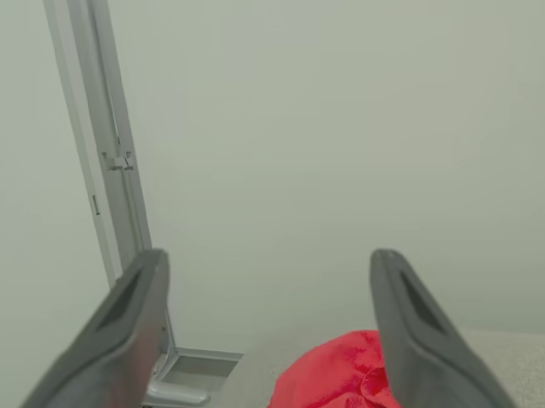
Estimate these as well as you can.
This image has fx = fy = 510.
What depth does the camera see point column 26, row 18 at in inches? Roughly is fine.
Point column 26, row 18 lies at roughly 26 inches from the camera.
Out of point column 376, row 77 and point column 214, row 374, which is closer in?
In this photo, of point column 376, row 77 and point column 214, row 374, the one closer to the camera is point column 376, row 77.
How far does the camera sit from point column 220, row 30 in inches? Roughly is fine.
The picture puts point column 220, row 30 at a depth of 31 inches.
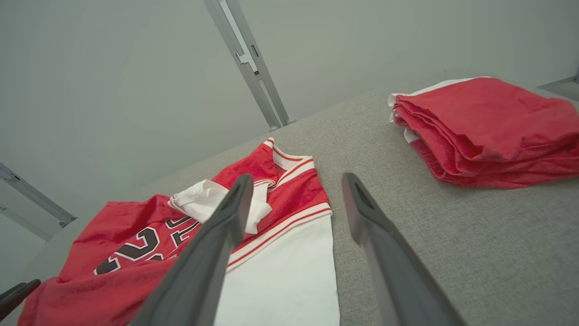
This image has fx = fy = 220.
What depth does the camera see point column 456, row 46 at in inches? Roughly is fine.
Point column 456, row 46 lies at roughly 26 inches from the camera.
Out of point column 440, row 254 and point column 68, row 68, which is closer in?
In this photo, of point column 440, row 254 and point column 68, row 68, the one closer to the camera is point column 440, row 254.
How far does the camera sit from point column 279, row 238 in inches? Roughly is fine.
The picture puts point column 279, row 238 at a depth of 9 inches.
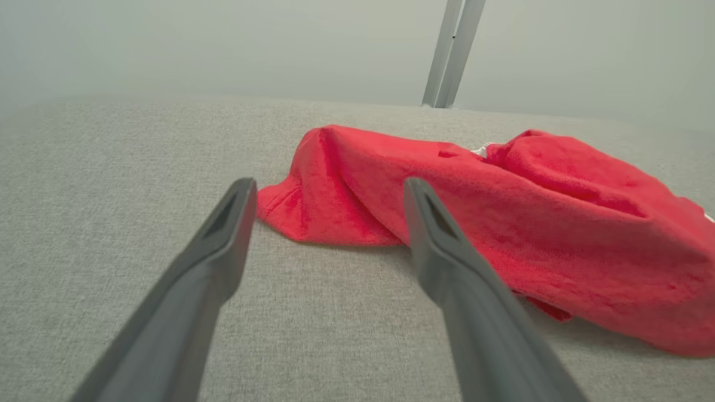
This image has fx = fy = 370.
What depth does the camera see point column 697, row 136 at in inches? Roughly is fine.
Point column 697, row 136 lies at roughly 22 inches from the camera.
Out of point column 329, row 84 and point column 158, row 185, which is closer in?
In this photo, of point column 329, row 84 and point column 158, row 185, the one closer to the camera is point column 158, row 185.
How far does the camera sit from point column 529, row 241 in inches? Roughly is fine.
The picture puts point column 529, row 241 at a depth of 9 inches.
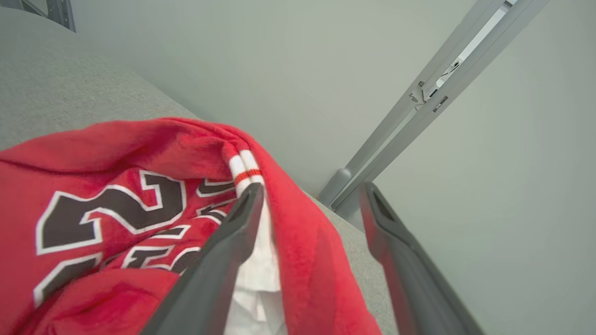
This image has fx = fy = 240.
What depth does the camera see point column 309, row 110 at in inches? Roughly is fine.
Point column 309, row 110 lies at roughly 22 inches from the camera.
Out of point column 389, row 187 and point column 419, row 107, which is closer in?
In this photo, of point column 389, row 187 and point column 419, row 107, the one closer to the camera is point column 419, row 107.
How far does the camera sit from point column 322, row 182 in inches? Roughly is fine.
The picture puts point column 322, row 182 at a depth of 26 inches.
